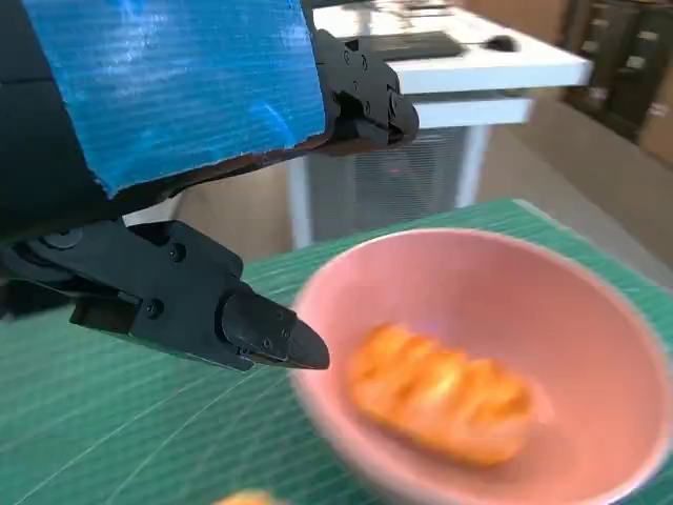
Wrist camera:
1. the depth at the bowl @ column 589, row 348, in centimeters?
24.3 cm
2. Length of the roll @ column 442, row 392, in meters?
0.105 m
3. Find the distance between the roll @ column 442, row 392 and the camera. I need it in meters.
0.231 m
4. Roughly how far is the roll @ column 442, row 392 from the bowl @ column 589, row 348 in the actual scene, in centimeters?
9.4 cm
